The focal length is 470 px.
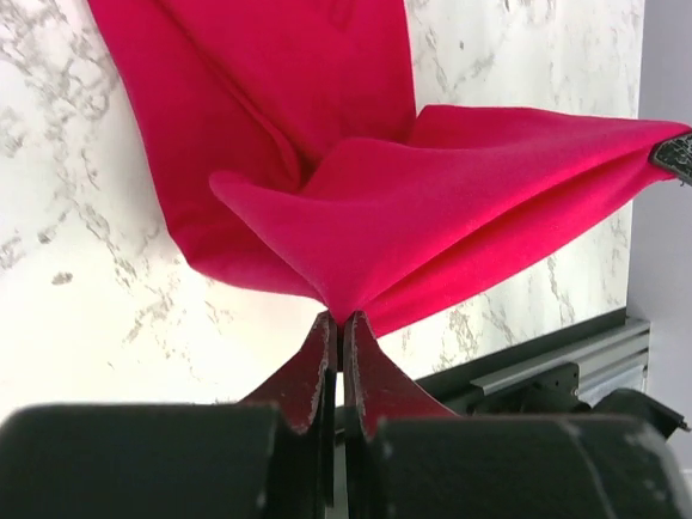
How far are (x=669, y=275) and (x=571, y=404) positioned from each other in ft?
0.970

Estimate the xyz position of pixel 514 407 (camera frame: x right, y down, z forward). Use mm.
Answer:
(192, 168, 530)

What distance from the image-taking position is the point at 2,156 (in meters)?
0.254

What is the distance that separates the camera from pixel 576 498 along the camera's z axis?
1.18 inches

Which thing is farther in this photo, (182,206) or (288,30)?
(288,30)

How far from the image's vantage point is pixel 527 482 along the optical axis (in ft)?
0.100

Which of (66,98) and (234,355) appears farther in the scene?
(234,355)

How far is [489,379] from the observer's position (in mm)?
513

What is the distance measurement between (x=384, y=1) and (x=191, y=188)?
0.214m

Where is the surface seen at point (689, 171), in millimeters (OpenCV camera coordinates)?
(182, -47, 246)

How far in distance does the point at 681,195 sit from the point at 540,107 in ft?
1.019

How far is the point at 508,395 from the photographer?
1.718 ft

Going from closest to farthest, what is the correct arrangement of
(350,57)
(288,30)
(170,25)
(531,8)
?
(170,25)
(288,30)
(350,57)
(531,8)

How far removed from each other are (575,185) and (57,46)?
0.949 ft

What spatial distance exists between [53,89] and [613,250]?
64.8cm

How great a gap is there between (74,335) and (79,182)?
93 millimetres

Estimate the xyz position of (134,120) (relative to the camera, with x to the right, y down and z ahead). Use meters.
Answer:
(-0.131, -0.086, 0.289)

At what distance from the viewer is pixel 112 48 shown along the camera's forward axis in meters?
0.272

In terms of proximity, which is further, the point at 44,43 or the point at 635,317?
the point at 635,317

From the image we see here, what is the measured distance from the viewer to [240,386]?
0.348 metres

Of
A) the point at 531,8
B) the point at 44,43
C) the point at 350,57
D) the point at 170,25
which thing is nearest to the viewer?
the point at 44,43

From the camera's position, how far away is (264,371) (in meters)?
0.359

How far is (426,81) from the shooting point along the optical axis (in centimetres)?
41.5
